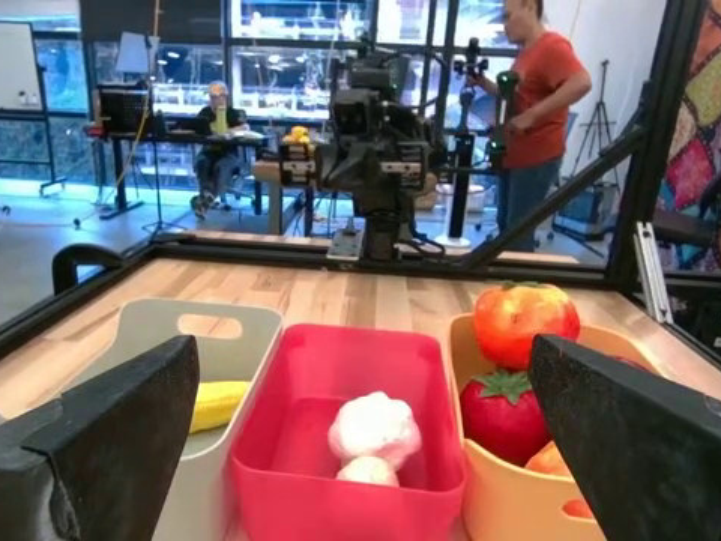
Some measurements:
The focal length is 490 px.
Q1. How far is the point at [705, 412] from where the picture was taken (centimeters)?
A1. 7.2 cm from the camera.

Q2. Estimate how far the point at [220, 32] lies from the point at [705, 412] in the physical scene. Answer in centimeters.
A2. approx 419.7 cm

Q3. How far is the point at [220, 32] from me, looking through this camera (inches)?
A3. Roughly 144.3 in from the viewpoint.

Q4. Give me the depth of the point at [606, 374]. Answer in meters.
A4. Looks like 0.086 m.

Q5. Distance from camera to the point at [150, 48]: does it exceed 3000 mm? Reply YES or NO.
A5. YES

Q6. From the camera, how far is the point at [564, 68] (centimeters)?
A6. Its depth is about 219.7 cm.

